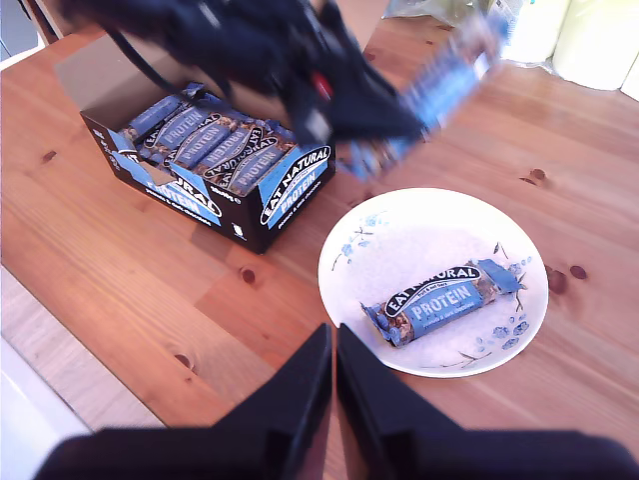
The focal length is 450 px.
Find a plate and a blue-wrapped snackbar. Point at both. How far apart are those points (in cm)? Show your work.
Plate: at (402, 237), depth ≈ 44.9 cm
Blue-wrapped snackbar: at (462, 289), depth ≈ 38.9 cm
Gap in the image plane ≈ 6.1 cm
Depth gap = 44.9 - 38.9 = 6.0 cm
Straight-line distance = sqrt(gap in the image plane^2 + depth gap^2) = sqrt(6.1^2 + 6.0^2) = 8.6 cm
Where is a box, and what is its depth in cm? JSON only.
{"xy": [107, 87], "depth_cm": 50.8}
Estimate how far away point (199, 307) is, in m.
0.428
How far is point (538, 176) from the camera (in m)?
0.502
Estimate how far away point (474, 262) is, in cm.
41.7
